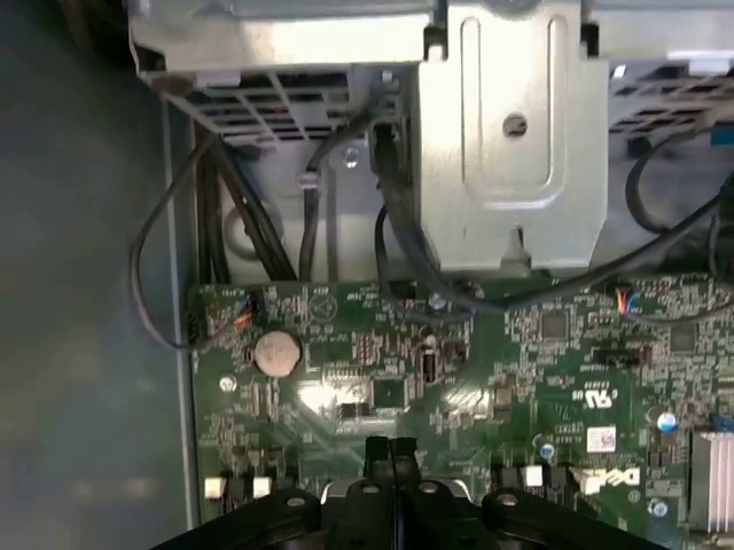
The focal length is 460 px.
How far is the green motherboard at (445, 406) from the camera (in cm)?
20.8
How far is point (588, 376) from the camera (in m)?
0.202
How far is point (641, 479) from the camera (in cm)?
20.6
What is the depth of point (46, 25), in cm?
11.8
